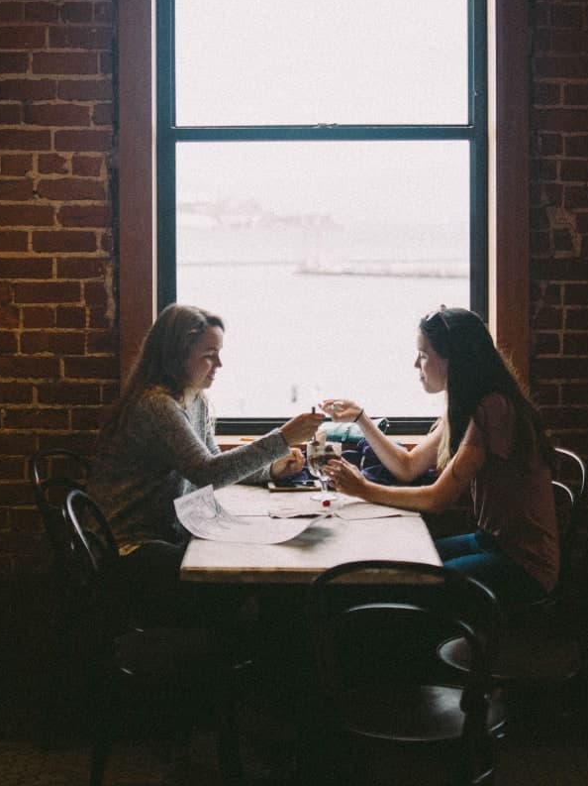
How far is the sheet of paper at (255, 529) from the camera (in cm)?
286.9
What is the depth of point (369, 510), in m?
3.041
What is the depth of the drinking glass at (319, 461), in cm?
318.6
